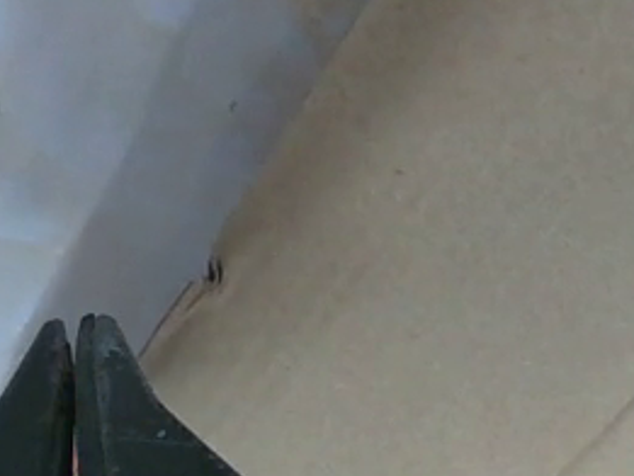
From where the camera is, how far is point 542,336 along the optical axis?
17.4 cm

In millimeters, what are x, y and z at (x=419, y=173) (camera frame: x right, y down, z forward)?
(14, -10, 161)

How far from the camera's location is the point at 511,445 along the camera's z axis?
0.182 metres

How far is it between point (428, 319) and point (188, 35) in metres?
0.058

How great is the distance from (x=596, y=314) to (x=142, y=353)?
7.1cm

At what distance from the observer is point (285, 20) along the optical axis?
0.504 ft

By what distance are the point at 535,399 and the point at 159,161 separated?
71 millimetres

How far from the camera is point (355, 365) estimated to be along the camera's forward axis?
175 mm

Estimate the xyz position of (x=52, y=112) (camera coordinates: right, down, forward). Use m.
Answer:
(-0.041, -0.019, 0.157)

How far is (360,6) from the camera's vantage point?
154 millimetres

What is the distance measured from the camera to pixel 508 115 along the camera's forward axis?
0.158 metres

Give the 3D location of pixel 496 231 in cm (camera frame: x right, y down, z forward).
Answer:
(2.5, -0.1, 16.6)

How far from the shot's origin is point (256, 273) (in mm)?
168

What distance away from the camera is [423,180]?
162mm

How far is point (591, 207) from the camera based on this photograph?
0.165 metres
